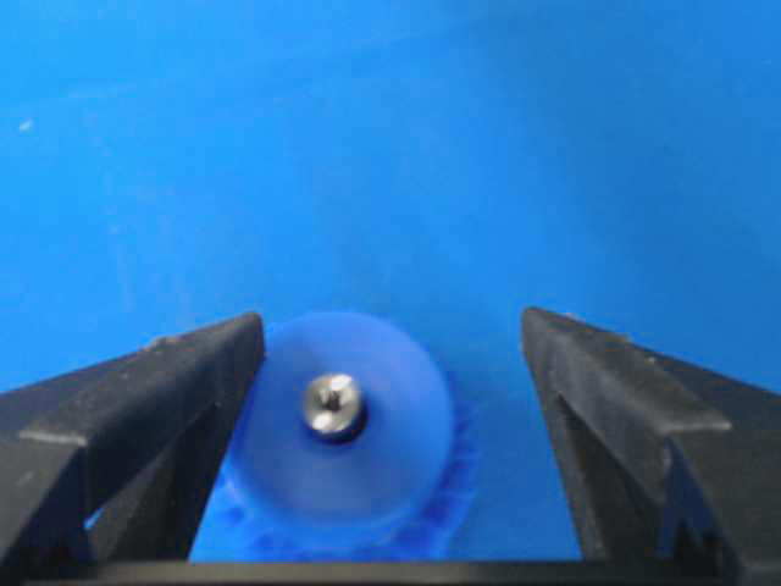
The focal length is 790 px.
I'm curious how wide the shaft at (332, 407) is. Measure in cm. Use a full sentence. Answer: The shaft at (332, 407) has a width of 1.2 centimetres.
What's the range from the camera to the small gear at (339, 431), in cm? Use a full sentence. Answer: In this image, the depth of the small gear at (339, 431) is roughly 15.4 centimetres.
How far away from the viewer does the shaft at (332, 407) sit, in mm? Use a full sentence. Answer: The shaft at (332, 407) lies at roughly 156 millimetres from the camera.
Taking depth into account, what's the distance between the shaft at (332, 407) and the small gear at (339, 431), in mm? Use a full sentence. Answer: Going straight from the shaft at (332, 407) to the small gear at (339, 431) covers 5 millimetres.
